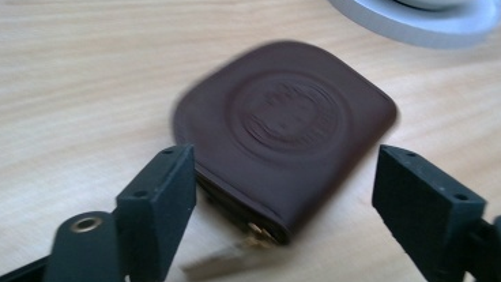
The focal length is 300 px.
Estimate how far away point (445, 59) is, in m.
0.238
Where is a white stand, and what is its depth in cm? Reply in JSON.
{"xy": [456, 27], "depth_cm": 24.3}
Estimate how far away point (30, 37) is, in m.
0.193
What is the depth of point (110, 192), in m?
0.138
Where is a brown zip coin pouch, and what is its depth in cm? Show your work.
Pixel: (283, 117)
Edge pixels: (213, 73), (338, 183)
Size in pixels = sqrt((338 - 213)**2 + (183 - 73)**2) = 167 px
True size ~ 8.3 cm
Depth = focal length * true size / size in pixels = 300 * 8.3 / 167 = 14.9 cm
